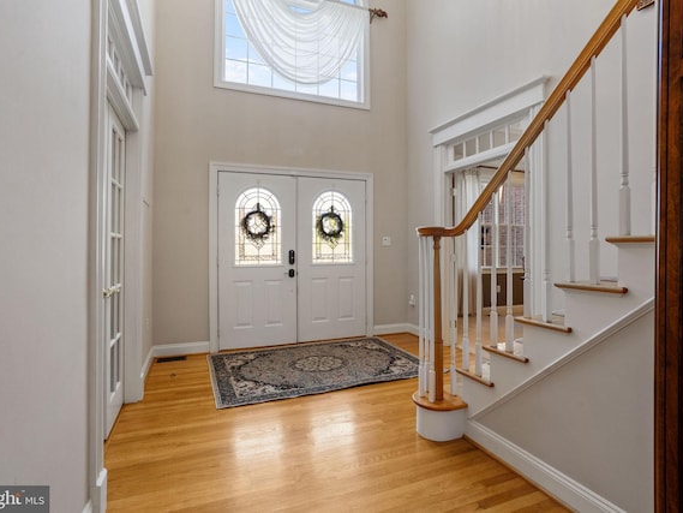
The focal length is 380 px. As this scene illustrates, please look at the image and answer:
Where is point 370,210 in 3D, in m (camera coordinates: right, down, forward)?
(0.38, -0.60, 4.92)

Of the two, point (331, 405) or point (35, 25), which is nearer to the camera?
point (35, 25)

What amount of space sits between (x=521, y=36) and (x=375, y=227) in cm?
256

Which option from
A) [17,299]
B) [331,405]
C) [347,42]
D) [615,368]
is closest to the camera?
[17,299]

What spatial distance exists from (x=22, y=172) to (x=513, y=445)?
90.9 inches

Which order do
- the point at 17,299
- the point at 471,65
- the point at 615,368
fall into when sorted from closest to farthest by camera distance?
the point at 17,299
the point at 615,368
the point at 471,65

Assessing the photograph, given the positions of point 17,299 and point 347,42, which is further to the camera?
point 347,42

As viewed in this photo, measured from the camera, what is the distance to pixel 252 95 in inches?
176

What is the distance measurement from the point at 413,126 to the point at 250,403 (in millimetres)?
3901

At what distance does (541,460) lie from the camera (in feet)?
5.90

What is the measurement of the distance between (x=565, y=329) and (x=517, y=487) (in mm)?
817

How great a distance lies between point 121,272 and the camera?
2826mm

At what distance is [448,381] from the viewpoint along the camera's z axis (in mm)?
3176

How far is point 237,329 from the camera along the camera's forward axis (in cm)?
437

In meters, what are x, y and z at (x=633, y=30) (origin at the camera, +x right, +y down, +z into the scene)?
(1.91, -1.48, 2.41)

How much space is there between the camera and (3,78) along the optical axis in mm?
868

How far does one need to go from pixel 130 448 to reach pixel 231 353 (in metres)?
1.96

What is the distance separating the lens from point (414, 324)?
495 centimetres

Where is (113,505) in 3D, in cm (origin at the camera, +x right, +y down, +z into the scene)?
(-103, 112, 172)

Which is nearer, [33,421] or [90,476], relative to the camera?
[33,421]

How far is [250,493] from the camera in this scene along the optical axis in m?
1.79

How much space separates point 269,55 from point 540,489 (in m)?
4.73

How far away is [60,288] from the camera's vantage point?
1.23 m
